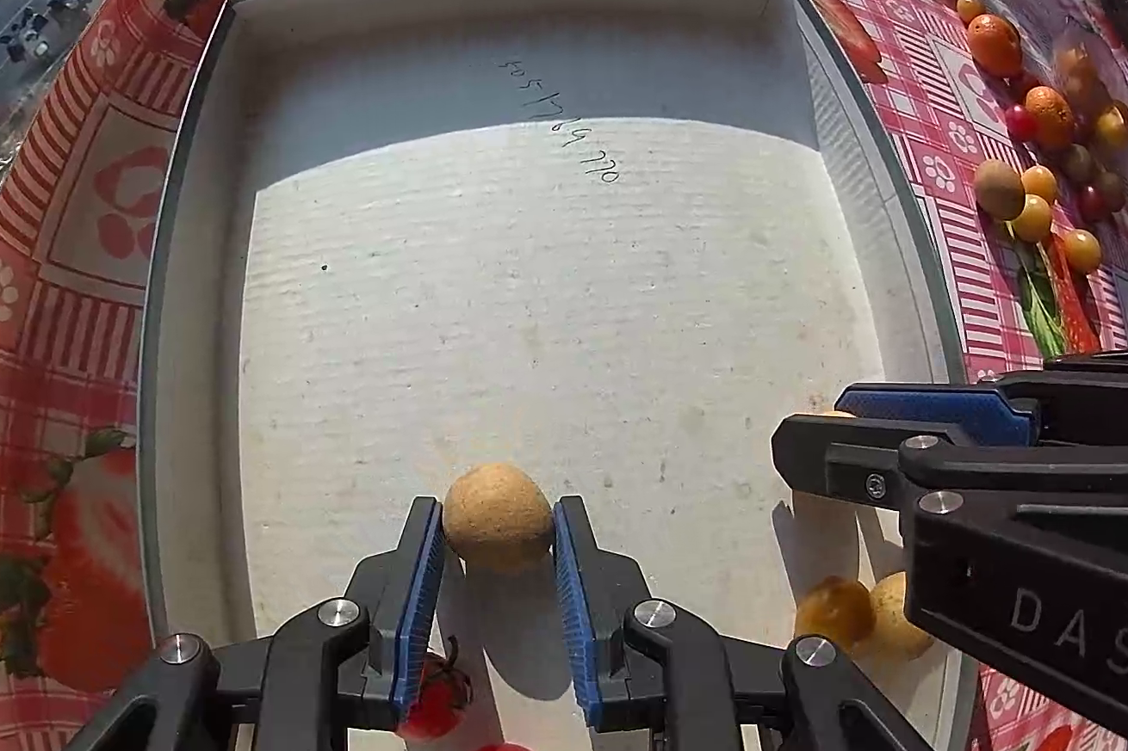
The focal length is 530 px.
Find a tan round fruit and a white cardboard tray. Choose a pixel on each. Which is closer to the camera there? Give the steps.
Tan round fruit: pixel (495, 516), depth ≈ 10.9 cm
White cardboard tray: pixel (405, 280), depth ≈ 14.4 cm
Depths: 10.9 < 14.4
Closer: tan round fruit
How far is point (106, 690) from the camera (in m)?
0.114
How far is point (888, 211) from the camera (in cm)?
12.3
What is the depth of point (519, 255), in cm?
14.4
